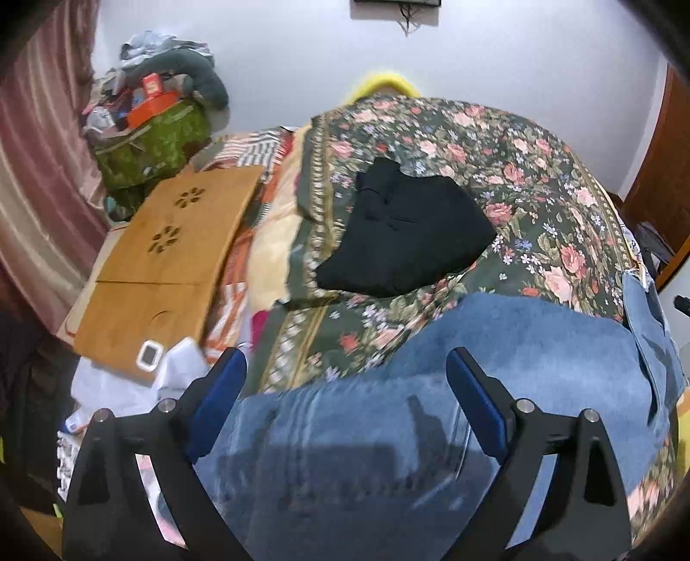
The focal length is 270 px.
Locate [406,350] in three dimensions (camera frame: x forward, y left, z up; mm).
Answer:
(225, -53, -63)

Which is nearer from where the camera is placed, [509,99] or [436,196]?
[436,196]

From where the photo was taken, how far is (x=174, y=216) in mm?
476

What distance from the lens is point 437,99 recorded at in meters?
0.602

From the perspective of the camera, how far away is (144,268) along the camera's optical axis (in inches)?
15.44

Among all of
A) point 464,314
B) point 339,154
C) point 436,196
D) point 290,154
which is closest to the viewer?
point 464,314

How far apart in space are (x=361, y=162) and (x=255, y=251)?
0.900 ft

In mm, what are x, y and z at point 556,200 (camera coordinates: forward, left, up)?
(328, -353, 132)

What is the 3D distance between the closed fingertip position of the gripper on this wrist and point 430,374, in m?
0.094

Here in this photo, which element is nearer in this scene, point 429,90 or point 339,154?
point 339,154

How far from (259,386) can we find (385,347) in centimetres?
14.1

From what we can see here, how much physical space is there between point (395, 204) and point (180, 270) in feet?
1.252

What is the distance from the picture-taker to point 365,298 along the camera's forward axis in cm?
33.0

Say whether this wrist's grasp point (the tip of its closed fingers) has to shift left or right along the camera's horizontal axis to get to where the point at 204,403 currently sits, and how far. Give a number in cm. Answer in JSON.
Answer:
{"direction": "left", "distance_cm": 4.7}

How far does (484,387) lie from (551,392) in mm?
140

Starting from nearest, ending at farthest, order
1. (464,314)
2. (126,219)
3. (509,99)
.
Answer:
(464,314) < (509,99) < (126,219)

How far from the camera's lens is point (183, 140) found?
38.75 inches

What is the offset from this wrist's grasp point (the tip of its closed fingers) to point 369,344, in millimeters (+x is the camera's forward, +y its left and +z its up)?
(173, -27, -41)

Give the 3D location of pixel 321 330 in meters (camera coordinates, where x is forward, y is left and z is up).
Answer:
(0.299, 0.029, -0.058)

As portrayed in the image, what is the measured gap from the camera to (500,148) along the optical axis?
49.4 cm

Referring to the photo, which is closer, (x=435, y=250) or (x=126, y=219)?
(x=435, y=250)

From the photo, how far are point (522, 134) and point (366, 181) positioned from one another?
460 millimetres

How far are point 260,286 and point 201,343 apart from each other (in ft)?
0.426

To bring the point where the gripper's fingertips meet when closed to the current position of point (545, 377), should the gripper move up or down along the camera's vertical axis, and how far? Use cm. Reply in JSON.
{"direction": "down", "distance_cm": 4.4}

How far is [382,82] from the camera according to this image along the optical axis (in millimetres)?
1060

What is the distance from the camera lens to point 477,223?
326 mm

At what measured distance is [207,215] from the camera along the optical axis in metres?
0.470
